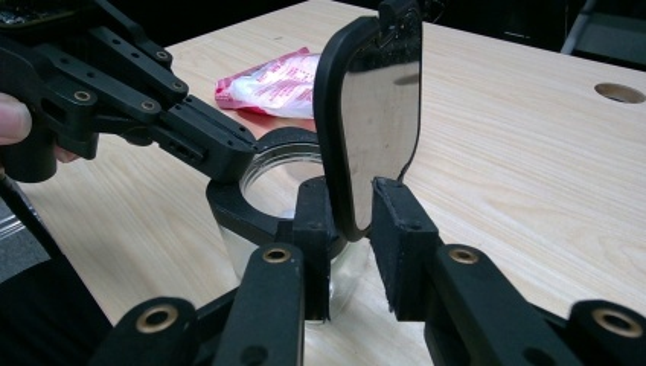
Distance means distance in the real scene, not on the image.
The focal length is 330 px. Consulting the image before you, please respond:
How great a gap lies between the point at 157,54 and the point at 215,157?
0.213 feet

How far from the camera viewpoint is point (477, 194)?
0.268 m

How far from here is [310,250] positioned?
7.5 centimetres

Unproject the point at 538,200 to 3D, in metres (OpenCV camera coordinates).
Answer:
(0.173, 0.014, 0.263)

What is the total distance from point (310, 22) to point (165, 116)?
512 millimetres

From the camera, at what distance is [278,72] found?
0.354m

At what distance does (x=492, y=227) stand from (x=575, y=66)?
34.9 cm

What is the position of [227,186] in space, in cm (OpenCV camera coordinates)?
(-4.4, 0.2, 15.5)

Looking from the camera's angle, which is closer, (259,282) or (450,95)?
(259,282)

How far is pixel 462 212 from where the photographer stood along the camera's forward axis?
25.4 centimetres

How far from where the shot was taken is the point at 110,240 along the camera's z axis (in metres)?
0.243

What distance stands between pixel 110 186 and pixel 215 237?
119 mm

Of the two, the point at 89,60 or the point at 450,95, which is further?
the point at 450,95

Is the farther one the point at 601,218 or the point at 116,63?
the point at 601,218

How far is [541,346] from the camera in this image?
0.047m

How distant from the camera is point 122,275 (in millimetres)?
221

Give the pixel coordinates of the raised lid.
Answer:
[377,115]

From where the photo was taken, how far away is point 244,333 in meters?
0.050
